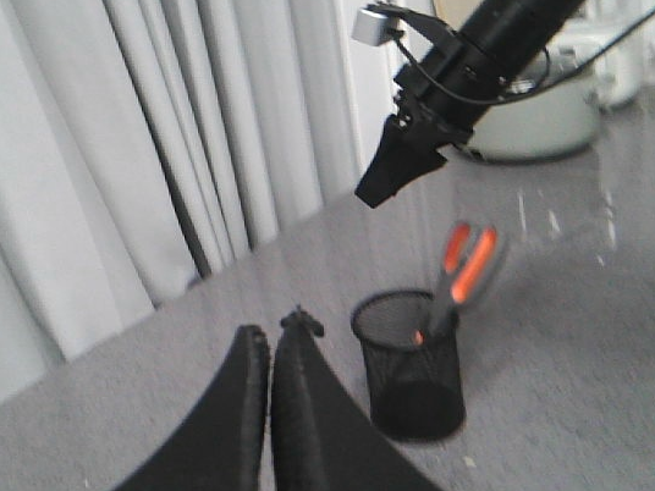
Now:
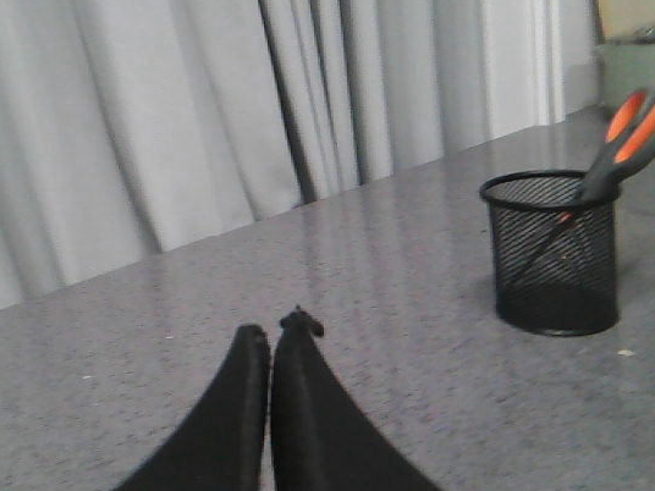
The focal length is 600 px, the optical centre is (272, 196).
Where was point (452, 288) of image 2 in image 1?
hidden
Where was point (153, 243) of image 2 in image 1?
[55, 353]
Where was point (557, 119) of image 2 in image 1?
hidden
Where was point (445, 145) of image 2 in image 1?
[322, 192]
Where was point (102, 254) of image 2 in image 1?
[5, 381]
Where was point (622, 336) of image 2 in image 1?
[468, 440]
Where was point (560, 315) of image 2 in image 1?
[421, 427]
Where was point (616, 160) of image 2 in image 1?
[453, 294]
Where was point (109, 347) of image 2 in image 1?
out of view
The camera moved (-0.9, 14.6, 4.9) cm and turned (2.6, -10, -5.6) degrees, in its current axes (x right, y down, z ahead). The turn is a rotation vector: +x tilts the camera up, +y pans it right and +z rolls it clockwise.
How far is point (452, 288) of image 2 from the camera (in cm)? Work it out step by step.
Same point in image 1: hidden, so can't triangulate
Depth: about 50.8 cm
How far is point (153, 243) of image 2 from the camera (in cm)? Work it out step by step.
Same point in image 1: (55, 353)
Lens distortion: small
With the camera's turn undone = (55, 353) rotated by (-2.6, 10, 5.6) degrees = (151, 358)
Shift in y = 358 - 243 = 115 px
Pixels from centre = 358 - 196 = 162 px
Depth = (focal length * move down - pixels from centre * move ahead) / shift = (600 * 14.6 - 162 * 4.9) / 115 = (8760 - 793.8) / 115 = 7966.2 / 115 = 69.3 cm
